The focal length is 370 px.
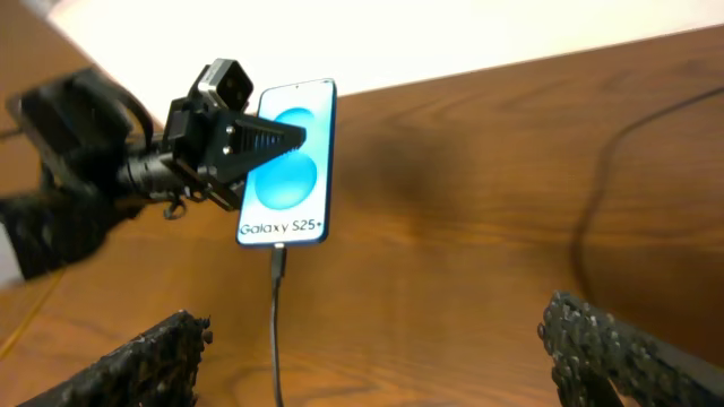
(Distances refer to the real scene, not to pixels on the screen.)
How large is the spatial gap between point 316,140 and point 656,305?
1.168ft

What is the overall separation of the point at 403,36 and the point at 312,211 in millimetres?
469

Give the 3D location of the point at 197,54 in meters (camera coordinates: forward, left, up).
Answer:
(0.787, 0.348, 0.318)

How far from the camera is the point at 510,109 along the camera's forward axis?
1.868 ft

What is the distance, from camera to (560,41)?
57.5 cm

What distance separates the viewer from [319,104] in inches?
13.15

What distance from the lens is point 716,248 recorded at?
0.354 metres

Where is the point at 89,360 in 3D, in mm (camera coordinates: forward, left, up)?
(625, 462, -272)

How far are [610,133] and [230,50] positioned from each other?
69.2 centimetres

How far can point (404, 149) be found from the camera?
2.008ft

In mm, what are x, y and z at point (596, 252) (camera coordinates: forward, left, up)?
(396, -259, -55)

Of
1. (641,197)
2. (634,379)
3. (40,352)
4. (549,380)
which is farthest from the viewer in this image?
(40,352)

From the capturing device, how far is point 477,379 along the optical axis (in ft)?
1.221

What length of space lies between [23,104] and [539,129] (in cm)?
57.1

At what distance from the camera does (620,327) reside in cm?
7.2

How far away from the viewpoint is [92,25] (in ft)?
2.604

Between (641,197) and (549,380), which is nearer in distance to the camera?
(549,380)

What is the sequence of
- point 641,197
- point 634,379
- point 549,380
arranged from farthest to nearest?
point 641,197 > point 549,380 > point 634,379

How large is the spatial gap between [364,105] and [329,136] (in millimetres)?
438

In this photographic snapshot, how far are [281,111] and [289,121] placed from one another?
0.017m

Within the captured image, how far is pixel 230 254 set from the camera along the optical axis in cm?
63.4

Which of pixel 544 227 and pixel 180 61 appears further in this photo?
pixel 180 61

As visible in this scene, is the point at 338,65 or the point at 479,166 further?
the point at 338,65
